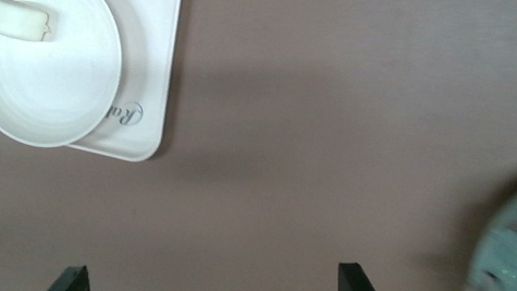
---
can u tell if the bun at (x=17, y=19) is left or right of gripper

left

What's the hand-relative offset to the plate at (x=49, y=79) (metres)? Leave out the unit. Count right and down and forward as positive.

-0.206, -0.067, 0.328

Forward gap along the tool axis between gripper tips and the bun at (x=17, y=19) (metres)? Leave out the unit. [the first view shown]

0.312

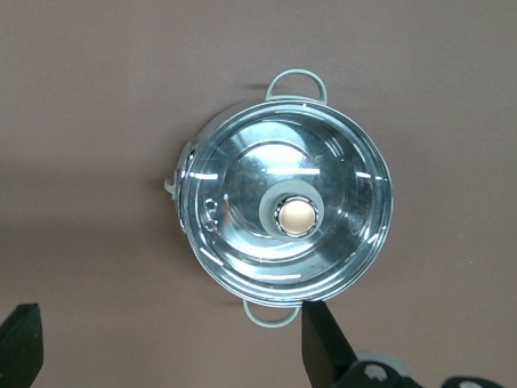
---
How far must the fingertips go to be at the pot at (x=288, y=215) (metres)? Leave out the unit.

0.309

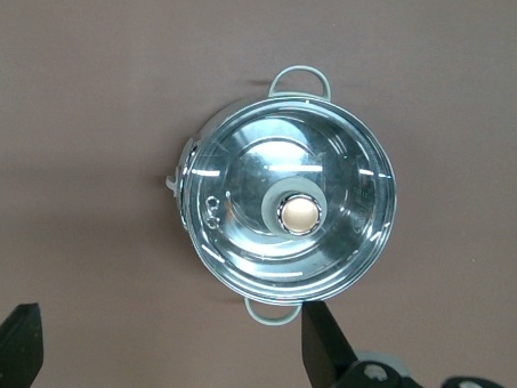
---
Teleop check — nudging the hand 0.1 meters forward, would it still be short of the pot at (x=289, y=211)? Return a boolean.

true

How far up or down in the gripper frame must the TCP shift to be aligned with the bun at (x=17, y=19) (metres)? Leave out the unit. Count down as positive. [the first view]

-0.133

